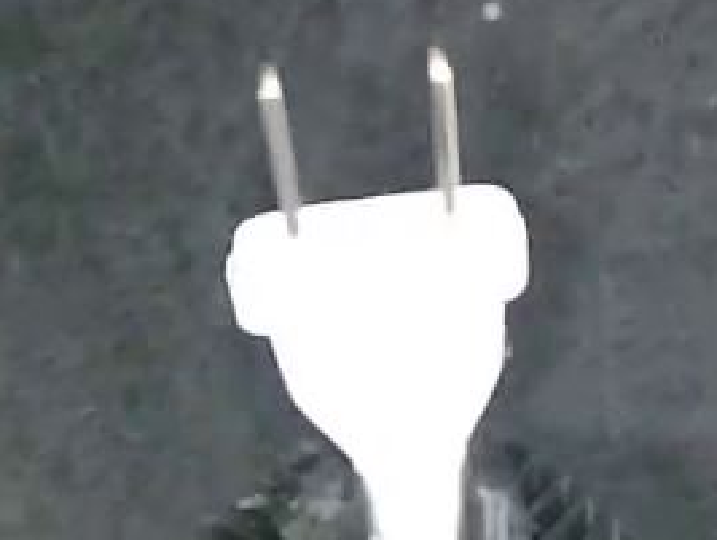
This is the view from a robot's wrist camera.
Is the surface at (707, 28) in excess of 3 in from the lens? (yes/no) yes
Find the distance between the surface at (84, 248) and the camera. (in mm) ~112 mm
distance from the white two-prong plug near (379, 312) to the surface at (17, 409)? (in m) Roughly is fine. ~0.04 m
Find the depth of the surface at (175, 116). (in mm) ~107 mm
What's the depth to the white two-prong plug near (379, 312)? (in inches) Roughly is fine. ~4 in
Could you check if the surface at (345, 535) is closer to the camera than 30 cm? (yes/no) yes
